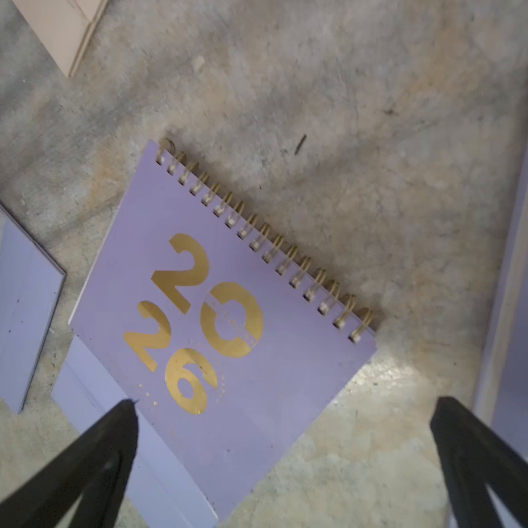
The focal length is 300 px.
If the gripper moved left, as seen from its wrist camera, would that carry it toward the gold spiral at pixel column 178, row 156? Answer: yes
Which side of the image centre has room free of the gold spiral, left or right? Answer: right
